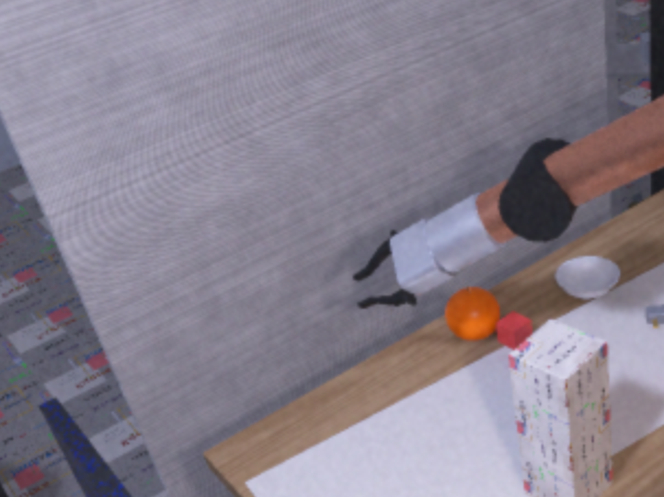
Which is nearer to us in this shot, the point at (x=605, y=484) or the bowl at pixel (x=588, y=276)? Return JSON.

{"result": "point at (x=605, y=484)"}

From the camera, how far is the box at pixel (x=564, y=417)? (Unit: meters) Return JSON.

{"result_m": 0.94}

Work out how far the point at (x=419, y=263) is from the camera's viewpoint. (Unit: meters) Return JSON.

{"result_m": 1.12}

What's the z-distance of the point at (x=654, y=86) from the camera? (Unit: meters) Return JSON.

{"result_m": 2.29}

